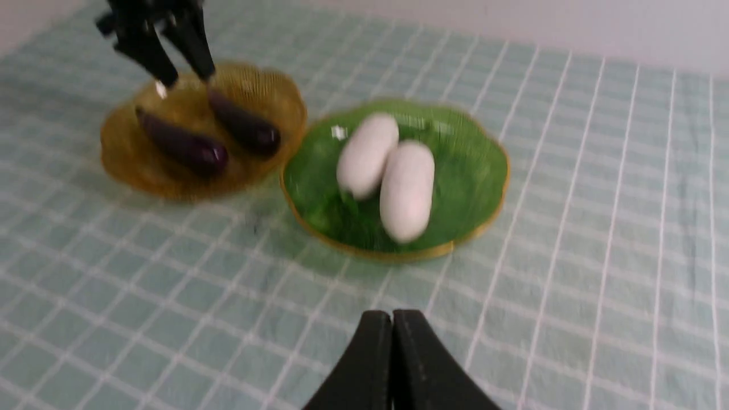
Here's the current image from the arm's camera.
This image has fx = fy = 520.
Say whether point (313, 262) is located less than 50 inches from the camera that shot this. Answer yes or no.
yes

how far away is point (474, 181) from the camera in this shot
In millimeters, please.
592 millimeters

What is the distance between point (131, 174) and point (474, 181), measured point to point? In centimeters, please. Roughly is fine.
40 centimeters

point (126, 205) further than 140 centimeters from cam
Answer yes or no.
no

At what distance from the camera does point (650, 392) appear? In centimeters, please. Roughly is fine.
42 centimeters

